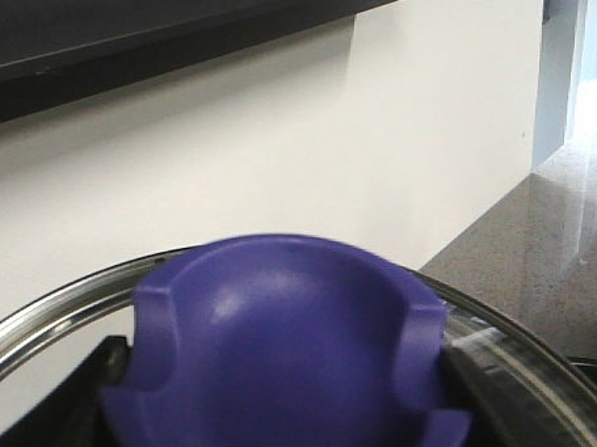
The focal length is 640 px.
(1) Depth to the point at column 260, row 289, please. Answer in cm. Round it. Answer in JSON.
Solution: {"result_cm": 13}
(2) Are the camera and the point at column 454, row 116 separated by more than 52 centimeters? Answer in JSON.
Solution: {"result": true}
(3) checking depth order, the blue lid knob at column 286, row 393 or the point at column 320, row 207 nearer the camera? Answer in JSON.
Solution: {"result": "blue lid knob at column 286, row 393"}
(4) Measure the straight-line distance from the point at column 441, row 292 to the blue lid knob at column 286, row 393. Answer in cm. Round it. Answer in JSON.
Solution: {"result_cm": 9}
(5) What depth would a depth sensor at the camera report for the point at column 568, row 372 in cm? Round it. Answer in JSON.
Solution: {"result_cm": 17}
